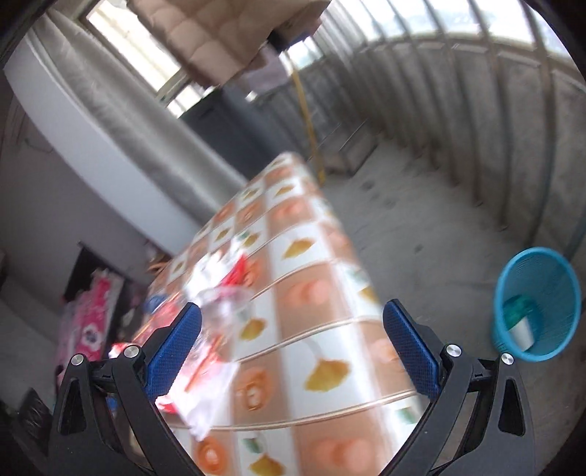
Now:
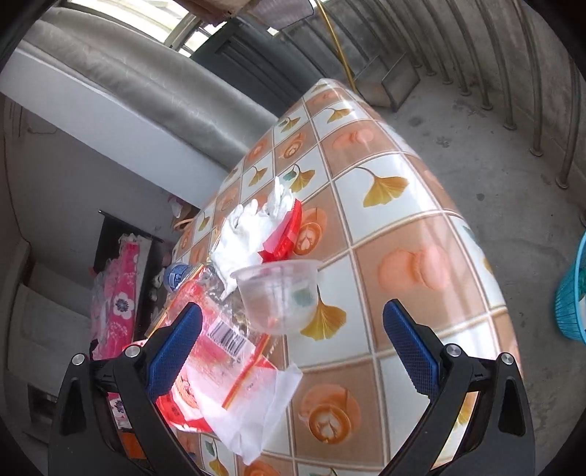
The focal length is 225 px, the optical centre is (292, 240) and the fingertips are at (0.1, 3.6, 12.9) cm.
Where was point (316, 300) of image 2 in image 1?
[249, 317]
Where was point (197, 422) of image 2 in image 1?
[167, 406]
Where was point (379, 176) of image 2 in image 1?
[294, 240]
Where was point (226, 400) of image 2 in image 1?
[187, 385]
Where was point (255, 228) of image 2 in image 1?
[216, 271]
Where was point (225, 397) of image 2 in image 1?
[187, 383]
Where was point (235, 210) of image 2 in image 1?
[204, 258]
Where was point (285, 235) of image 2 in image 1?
[233, 277]
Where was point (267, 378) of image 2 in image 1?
[216, 368]
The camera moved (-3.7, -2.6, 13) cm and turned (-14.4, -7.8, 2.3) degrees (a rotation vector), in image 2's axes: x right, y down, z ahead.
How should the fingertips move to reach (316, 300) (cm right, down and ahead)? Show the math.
Match in image 1: (249, 317)
Lens distortion: too large to triangulate
Estimated depth ≈ 19.8 cm
Right of the camera ≈ 2.2 cm
Down from the camera ≈ 5.5 cm
Offset = (right, down, depth) − fingertips = (2.2, 5.5, 19.8) − (0.1, 3.6, 12.9) = (2.1, 1.9, 6.9) cm
Between the fingers? no
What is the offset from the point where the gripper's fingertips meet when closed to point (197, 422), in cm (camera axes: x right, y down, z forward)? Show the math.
Match in image 1: (167, 406)
Lens distortion: significant, but it mostly cancels in the depth
With the camera's turn undone = (167, 406) rotated by (14.4, 7.8, -2.3) degrees = (222, 328)
Parallax in y = 328 − 422 = -94 px
Pixels from centre = 328 − 240 = 88 px
Depth = (focal length × move down − pixels from centre × move ahead) ÷ parallax = (225 × (-2.6) − 88 × 13) ÷ (-94) = (-585 − 1144) ÷ (-94) = -1729 ÷ (-94) = 18.4 cm
Right of the camera ≈ -11.3 cm
Down from the camera ≈ 21.7 cm
Offset = (right, down, depth) − fingertips = (-11.3, 21.7, 18.4) − (0.1, 3.6, 12.9) = (-11.4, 18.1, 5.5) cm
Between the fingers? no
